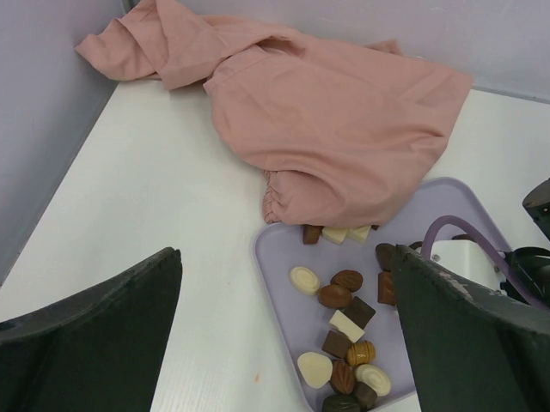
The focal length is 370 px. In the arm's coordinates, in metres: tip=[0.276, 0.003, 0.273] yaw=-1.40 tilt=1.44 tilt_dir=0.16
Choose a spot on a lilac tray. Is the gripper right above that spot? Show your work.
Lilac tray: pixel (444, 196)
Going straight down, the gripper lands at: (265, 362)
Offset right in the picture: about 0.236 m
Offset up in the picture: about 0.209 m
Picture right, in the arm's axes = (cos(yaw), sin(yaw)) = (cos(-1.40), sin(-1.40)) = (0.170, -0.985)
Picture up, in the arm's axes = (-sin(yaw), cos(yaw)) = (0.985, 0.170)
Move = offset right * picture right + offset up * picture up = 0.236 * (0.170, -0.985) + 0.209 * (0.985, 0.170) = (0.246, -0.197) m
Goal = tip + move = (0.276, 0.003) + (0.246, -0.197) = (0.522, -0.194) m
Length of the move = sqrt(0.246^2 + (-0.197)^2) = 0.315 m
Lined up (within 0.02 m)? 0.315 >= 0.02, so no
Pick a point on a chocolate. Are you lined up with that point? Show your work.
Chocolate: pixel (349, 278)
Going straight down, the gripper lands at: (265, 362)
Offset right in the picture: about 0.091 m
Offset up in the picture: about 0.086 m
Picture right, in the arm's axes = (cos(yaw), sin(yaw)) = (cos(-1.40), sin(-1.40)) = (0.170, -0.985)
Picture up, in the arm's axes = (-sin(yaw), cos(yaw)) = (0.985, 0.170)
Move = offset right * picture right + offset up * picture up = 0.091 * (0.170, -0.985) + 0.086 * (0.985, 0.170) = (0.100, -0.075) m
Goal = tip + move = (0.276, 0.003) + (0.100, -0.075) = (0.376, -0.072) m
Length of the move = sqrt(0.100^2 + (-0.075)^2) = 0.125 m
Lined up (within 0.02 m)? 0.125 >= 0.02, so no
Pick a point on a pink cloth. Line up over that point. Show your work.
Pink cloth: pixel (336, 111)
Going straight down, the gripper lands at: (265, 362)
Offset right in the picture: about 0.085 m
Offset up in the picture: about 0.302 m
Picture right, in the arm's axes = (cos(yaw), sin(yaw)) = (cos(-1.40), sin(-1.40)) = (0.170, -0.985)
Picture up, in the arm's axes = (-sin(yaw), cos(yaw)) = (0.985, 0.170)
Move = offset right * picture right + offset up * picture up = 0.085 * (0.170, -0.985) + 0.302 * (0.985, 0.170) = (0.312, -0.032) m
Goal = tip + move = (0.276, 0.003) + (0.312, -0.032) = (0.588, -0.029) m
Length of the move = sqrt(0.312^2 + (-0.032)^2) = 0.314 m
Already lined up (within 0.02 m)? 0.314 >= 0.02, so no
